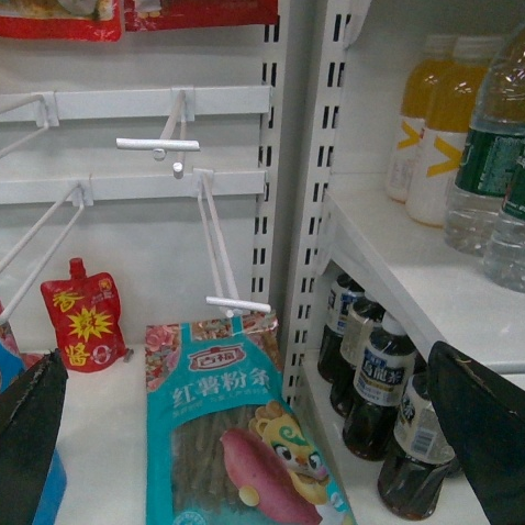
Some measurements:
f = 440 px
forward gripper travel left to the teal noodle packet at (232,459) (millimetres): 215
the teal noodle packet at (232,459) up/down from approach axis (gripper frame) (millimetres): 325 down
